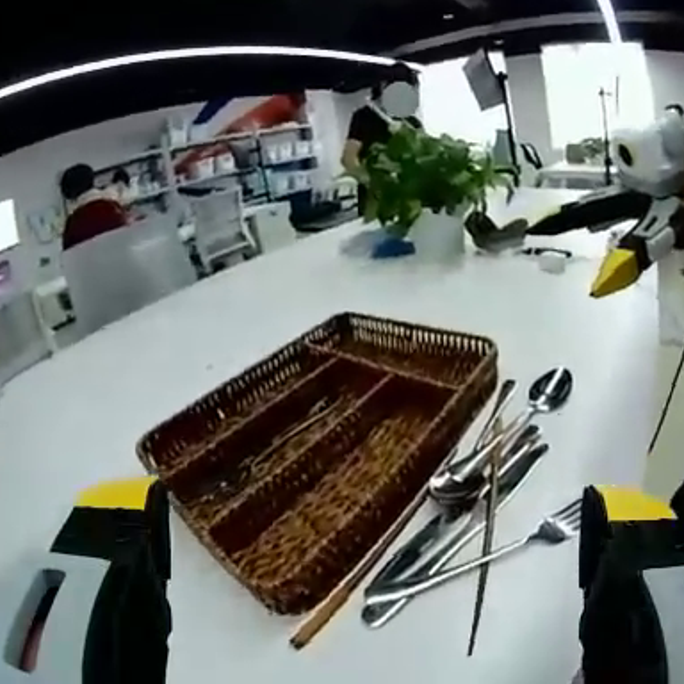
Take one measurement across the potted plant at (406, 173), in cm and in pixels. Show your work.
True size ≈ 26.7 cm
Edges: (371, 150), (466, 213)
Apparent size = √((466 − 371)² + (213 − 150)²) = 114 px
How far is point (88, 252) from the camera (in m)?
0.930
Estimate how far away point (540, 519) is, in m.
0.245
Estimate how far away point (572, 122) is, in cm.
374.5
